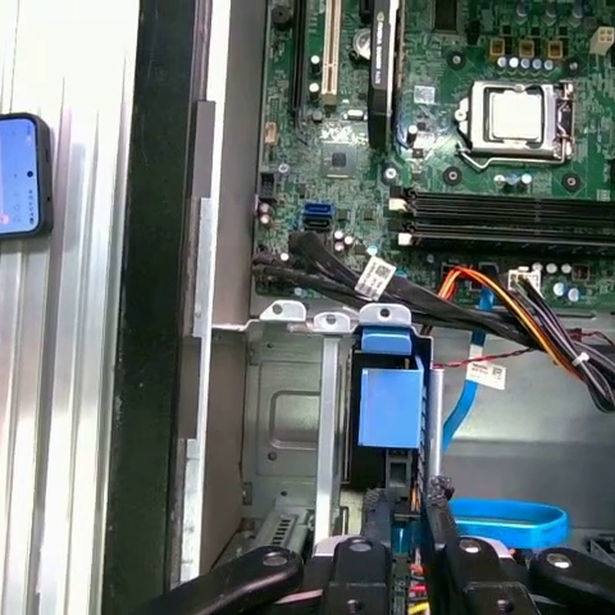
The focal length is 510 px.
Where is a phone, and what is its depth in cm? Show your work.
Pixel: (9, 195)
Edges: (8, 114), (8, 237)
Apparent size = 237 - 114 = 123 px
Actual size ≈ 7.8 cm
Depth = focal length × actual size / apparent size = 510 × 7.8 / 123 = 32.3 cm
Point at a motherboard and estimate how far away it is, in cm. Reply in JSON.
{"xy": [442, 135], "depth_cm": 31.6}
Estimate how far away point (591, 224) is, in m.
0.308
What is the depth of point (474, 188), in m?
0.315
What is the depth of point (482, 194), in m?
0.315
